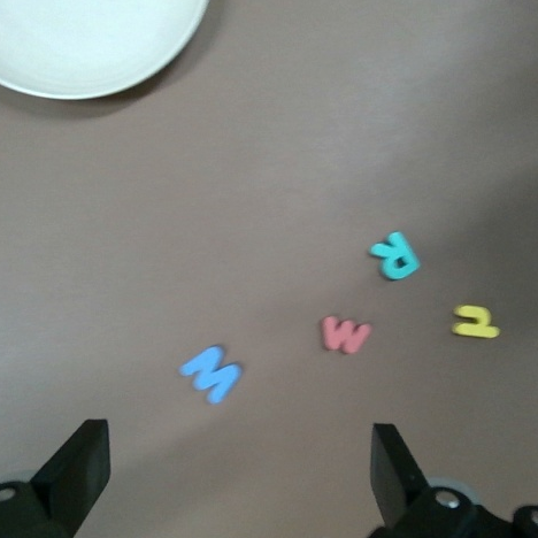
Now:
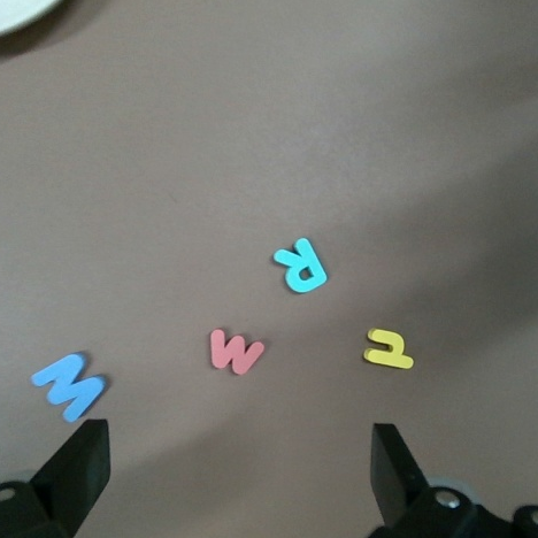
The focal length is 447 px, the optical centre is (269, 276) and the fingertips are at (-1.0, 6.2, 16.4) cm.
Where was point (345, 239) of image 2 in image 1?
[431, 229]
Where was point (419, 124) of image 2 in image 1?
[486, 121]
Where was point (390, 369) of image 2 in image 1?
[477, 339]
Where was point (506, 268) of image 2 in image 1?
out of view
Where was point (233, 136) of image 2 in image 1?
[328, 147]
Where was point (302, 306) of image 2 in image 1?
[399, 290]
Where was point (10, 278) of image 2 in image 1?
[155, 286]
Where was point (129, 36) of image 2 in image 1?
[233, 69]
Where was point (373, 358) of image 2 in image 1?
[461, 330]
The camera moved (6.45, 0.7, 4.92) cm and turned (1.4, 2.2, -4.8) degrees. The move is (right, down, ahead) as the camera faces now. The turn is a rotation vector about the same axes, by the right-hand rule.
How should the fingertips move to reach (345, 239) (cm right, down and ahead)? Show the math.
In image 1: (431, 229)
Lens distortion: small
Corrected for the turn = (431, 229) rotated by (-1.4, -2.2, 4.8) degrees = (414, 253)
Shift in x = 414 - 345 = 69 px
Pixels from centre = 414 - 269 = 145 px
Depth = (focal length * move right - pixels from centre * move ahead) / shift = (447 * 6.45 - 145 * 4.92) / 69 = (2883.15 - 713.4) / 69 = 2169.75 / 69 = 31.4 cm
Right of the camera = (x - centre x) * depth / focal length = (345 - 269) * 31.4 / 447 = 5.3 cm
Down from the camera = (y - centre y) * depth / focal length = (239 - 276) * 31.4 / 447 = -2.6 cm
Offset = (right, down, depth) - fingertips = (5.3, -2.6, 31.4) - (-1.0, 6.2, 16.4) = (6.3, -8.8, 15.0) cm
Between the fingers? no
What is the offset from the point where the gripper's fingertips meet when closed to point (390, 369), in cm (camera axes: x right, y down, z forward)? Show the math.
In image 1: (477, 339)
Lens distortion: small
Corrected for the turn = (477, 339) rotated by (-1.4, -2.2, 4.8) degrees = (451, 365)
Shift in x = 451 - 390 = 61 px
Pixels from centre = 451 - 269 = 182 px
Depth = (focal length * move right - pixels from centre * move ahead) / shift = (447 * 6.45 - 182 * 4.92) / 61 = (2883.15 - 895.44) / 61 = 1987.71 / 61 = 32.6 cm
Right of the camera = (x - centre x) * depth / focal length = (390 - 269) * 32.6 / 447 = 8.8 cm
Down from the camera = (y - centre y) * depth / focal length = (369 - 276) * 32.6 / 447 = 6.8 cm
Offset = (right, down, depth) - fingertips = (8.8, 6.8, 32.6) - (-1.0, 6.2, 16.4) = (9.8, 0.6, 16.2) cm
Between the fingers? no
